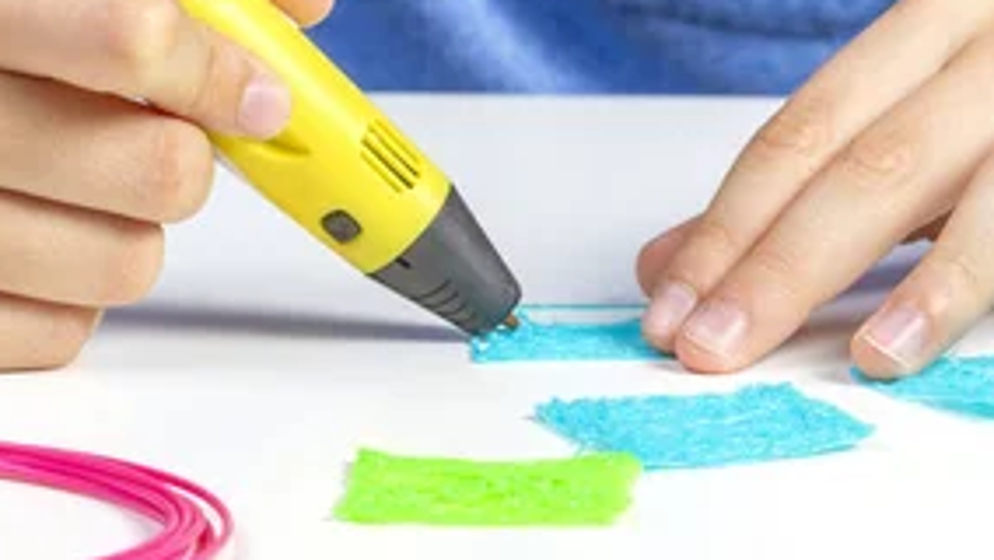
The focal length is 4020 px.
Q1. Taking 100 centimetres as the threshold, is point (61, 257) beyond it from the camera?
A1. No.

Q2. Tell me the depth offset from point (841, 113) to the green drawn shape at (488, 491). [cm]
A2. -10.3 centimetres.

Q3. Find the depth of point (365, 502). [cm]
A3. 51.9 centimetres.

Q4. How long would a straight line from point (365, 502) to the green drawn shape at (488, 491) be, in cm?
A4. 1.6 centimetres.

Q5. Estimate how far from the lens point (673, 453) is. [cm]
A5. 54.1 centimetres.

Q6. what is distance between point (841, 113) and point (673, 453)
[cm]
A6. 10.0 centimetres.

